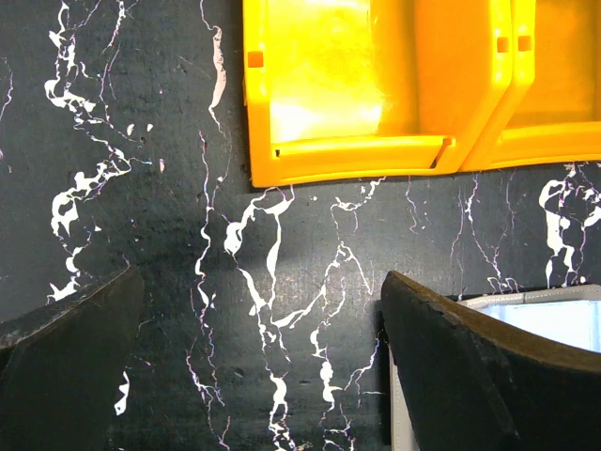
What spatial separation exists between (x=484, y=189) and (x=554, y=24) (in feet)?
0.369

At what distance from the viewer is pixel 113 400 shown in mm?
121

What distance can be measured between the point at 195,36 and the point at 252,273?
151 mm

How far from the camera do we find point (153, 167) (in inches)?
9.65

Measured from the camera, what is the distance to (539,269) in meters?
0.293

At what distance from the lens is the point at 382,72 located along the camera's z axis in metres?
0.258

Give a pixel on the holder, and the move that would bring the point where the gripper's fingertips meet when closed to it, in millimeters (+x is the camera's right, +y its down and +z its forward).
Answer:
(555, 315), offset (184, 41, 134)

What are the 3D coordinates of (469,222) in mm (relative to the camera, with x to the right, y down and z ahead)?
(112, -2, 281)

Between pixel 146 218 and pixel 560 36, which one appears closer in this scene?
pixel 146 218

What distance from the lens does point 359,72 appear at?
0.256 metres

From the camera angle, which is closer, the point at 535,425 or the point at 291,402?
the point at 535,425

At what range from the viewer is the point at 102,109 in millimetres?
237

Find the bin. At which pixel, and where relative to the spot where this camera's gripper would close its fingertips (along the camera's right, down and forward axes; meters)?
(353, 155), offset (0.044, -0.057, 0.074)

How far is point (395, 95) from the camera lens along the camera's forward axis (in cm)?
26.0

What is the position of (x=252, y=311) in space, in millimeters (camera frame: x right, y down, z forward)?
(-32, 56, 264)

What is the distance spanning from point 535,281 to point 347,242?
0.137m

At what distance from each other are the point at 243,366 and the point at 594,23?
319 mm

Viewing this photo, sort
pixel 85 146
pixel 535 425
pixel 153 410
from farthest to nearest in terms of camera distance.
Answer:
pixel 153 410
pixel 85 146
pixel 535 425

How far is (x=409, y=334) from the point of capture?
12.4cm
